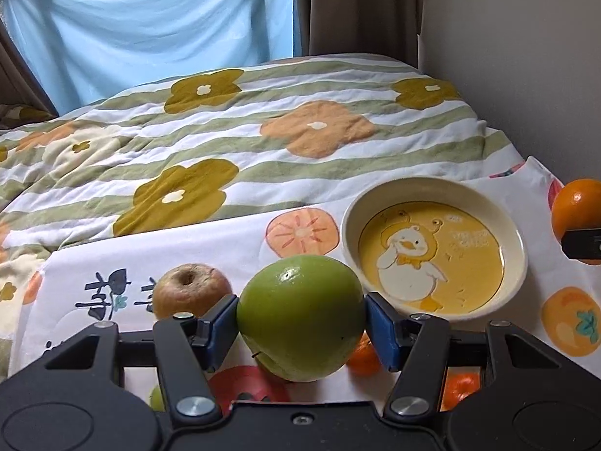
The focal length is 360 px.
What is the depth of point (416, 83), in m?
1.092
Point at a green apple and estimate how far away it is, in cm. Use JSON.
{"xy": [302, 311], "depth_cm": 12.4}
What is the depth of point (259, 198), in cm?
72.1
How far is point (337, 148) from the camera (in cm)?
86.2
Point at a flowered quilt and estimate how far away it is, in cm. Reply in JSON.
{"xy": [304, 130], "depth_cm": 91.8}
